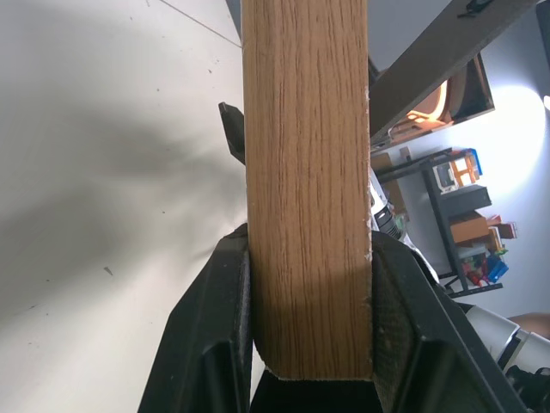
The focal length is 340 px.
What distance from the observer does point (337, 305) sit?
0.07 m

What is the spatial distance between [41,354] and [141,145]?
150mm

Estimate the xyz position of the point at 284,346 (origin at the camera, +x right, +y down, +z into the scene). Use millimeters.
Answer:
(2, 31, 76)

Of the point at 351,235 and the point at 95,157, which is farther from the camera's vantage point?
the point at 95,157

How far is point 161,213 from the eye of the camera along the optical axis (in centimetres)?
24.3

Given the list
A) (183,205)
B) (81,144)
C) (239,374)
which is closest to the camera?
(239,374)

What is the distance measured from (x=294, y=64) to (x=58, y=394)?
0.16 metres

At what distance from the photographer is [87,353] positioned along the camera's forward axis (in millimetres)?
158

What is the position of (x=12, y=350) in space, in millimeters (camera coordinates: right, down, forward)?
(-103, 56, 130)

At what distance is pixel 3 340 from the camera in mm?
129

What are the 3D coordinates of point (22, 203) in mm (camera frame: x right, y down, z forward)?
(-114, -2, 152)

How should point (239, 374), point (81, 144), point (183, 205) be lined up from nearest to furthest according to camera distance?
1. point (239, 374)
2. point (81, 144)
3. point (183, 205)

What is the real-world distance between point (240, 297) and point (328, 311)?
0.071 ft

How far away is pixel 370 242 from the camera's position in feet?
0.25

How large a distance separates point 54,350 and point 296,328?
0.413 ft

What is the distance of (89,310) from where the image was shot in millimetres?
166

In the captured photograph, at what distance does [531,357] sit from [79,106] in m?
0.39

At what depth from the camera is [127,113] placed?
0.796 ft

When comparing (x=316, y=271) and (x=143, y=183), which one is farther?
(x=143, y=183)

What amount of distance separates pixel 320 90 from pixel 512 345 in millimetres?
319

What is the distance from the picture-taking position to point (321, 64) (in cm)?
8.0

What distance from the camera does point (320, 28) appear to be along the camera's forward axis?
0.264ft

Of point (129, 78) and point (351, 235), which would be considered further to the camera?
point (129, 78)
